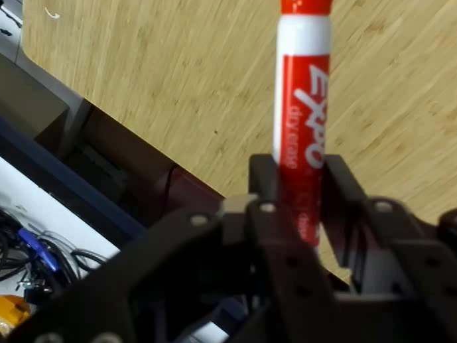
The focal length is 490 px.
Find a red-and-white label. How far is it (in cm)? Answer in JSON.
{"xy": [305, 68], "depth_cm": 14.5}
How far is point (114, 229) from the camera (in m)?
0.820
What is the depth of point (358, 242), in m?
0.133
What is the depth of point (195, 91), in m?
0.657
